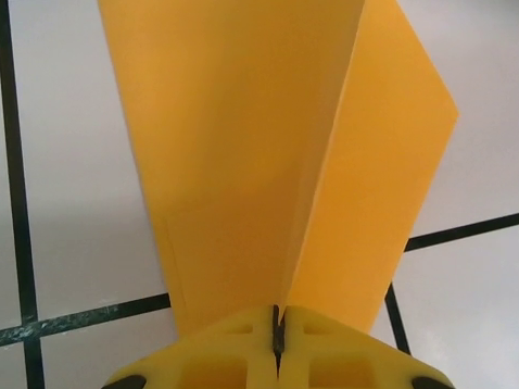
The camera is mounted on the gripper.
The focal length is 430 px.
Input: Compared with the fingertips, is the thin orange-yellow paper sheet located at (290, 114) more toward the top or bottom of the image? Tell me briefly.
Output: The thin orange-yellow paper sheet located at (290, 114) is closer to the top edge than the fingertips.
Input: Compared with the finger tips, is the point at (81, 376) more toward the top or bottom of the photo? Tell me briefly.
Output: The point at (81, 376) is nearer the bottom of the photo than the finger tips.
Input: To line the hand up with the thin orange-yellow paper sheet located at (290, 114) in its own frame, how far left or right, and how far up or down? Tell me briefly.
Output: Go 4 millimetres to the right and 27 millimetres up.
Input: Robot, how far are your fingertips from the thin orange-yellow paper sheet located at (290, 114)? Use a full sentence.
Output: The gap from the gripper tips to the thin orange-yellow paper sheet located at (290, 114) is around 70 millimetres.
